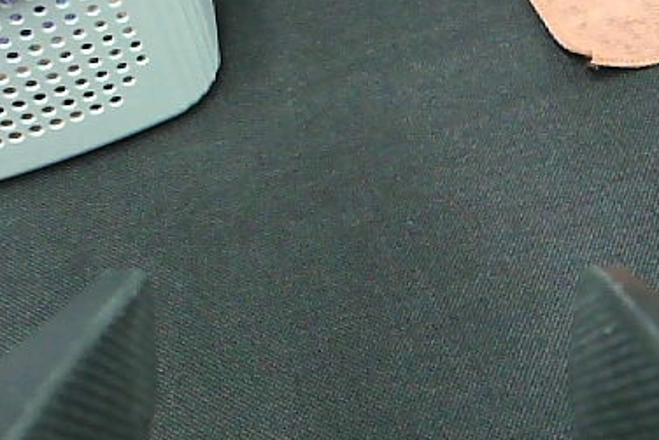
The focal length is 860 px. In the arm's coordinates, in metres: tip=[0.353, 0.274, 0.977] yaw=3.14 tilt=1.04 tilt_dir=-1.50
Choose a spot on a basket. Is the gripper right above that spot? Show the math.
Basket: at (0, 79)
Where the gripper would land: below the picture
Error right in the picture ≈ -0.182 m
Error up in the picture ≈ 0.205 m
Picture right, in the arm's axes = (cos(yaw), sin(yaw)) = (cos(3.14), sin(3.14)) = (-1.000, 0.002)
Picture up, in the arm's axes = (-sin(yaw), cos(yaw)) = (-0.002, -1.000)
Move = error right * picture right + error up * picture up = -0.182 * (-1.000, 0.002) + 0.205 * (-0.002, -1.000) = (0.182, -0.205) m
New position = tip + move = (0.353, 0.274) + (0.182, -0.205) = (0.535, 0.069) m
Distance to move = sqrt(0.182^2 + (-0.205)^2) = 0.274 m
Lined up (within 0.02 m)? 0.274 >= 0.02, so no
